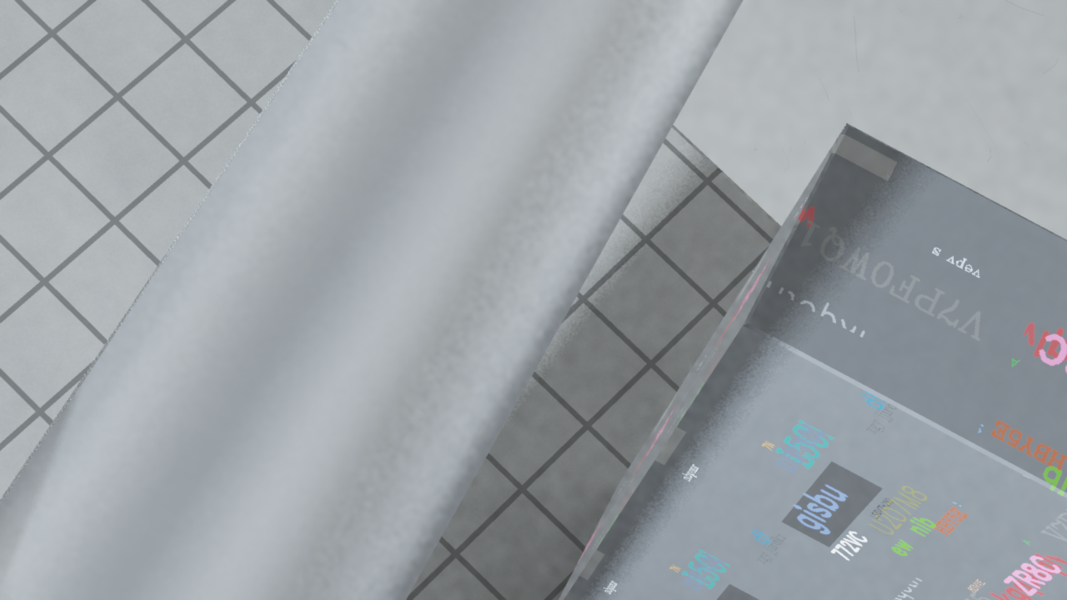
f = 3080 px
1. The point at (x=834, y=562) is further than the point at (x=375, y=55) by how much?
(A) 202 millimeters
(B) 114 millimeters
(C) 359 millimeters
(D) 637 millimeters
C
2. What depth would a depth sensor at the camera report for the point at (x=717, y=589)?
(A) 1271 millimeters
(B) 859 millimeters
B
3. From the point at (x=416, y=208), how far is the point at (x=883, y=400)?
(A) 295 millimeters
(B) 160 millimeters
A
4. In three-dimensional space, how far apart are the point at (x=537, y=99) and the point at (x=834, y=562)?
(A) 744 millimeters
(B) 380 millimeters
B
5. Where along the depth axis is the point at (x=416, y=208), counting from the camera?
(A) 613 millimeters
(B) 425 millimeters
B
